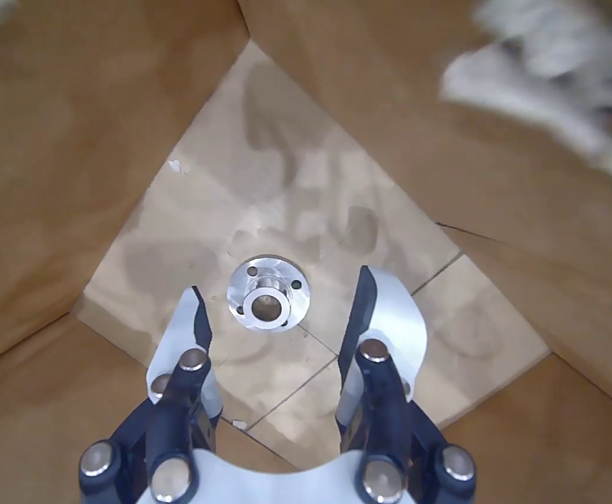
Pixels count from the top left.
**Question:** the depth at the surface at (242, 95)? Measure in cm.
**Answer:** The camera is 17.0 cm from the surface at (242, 95).

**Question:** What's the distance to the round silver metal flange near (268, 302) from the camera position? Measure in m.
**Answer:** It's roughly 0.186 m from the lens.

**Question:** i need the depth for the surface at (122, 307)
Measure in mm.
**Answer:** 204 mm or so.

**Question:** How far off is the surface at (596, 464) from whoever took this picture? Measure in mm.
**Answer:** Estimated at 164 mm.

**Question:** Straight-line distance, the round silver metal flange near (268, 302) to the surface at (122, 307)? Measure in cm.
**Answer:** ~11.4 cm

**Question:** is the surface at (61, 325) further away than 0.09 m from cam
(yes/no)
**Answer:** yes

